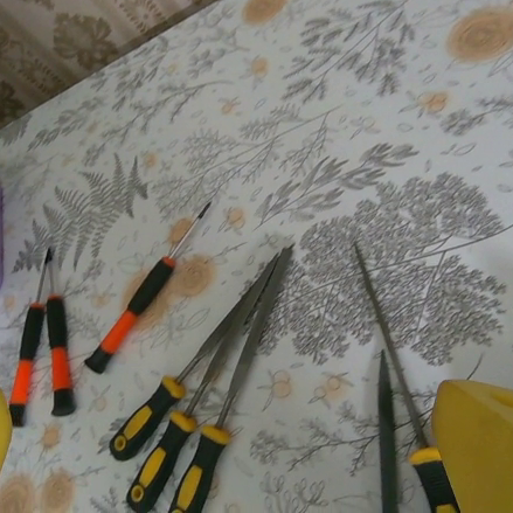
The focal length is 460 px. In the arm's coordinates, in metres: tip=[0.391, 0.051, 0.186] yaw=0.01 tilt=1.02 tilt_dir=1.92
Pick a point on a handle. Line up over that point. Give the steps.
Handle: at (138, 428)
Spot straight below the gripper: (387, 443)
Gap right in the image ≈ -0.144 m
Gap up in the image ≈ 0.014 m
Image right, in the arm's axes = (cos(yaw), sin(yaw)) = (cos(0.01), sin(0.01)) = (1.000, 0.010)
Image up, in the arm's axes = (-sin(yaw), cos(yaw)) = (-0.010, 1.000)
Move = gap right × image right + gap up × image up = -0.144 × (1.000, 0.010) + 0.014 × (-0.010, 1.000) = (-0.144, 0.013) m
Target = tip + move = (0.391, 0.051) + (-0.144, 0.013) = (0.247, 0.064) m
Length of the move = √((-0.144)² + 0.013²) = 0.145 m
Already lined up (within 0.02 m)? 0.145 ≥ 0.02, so no
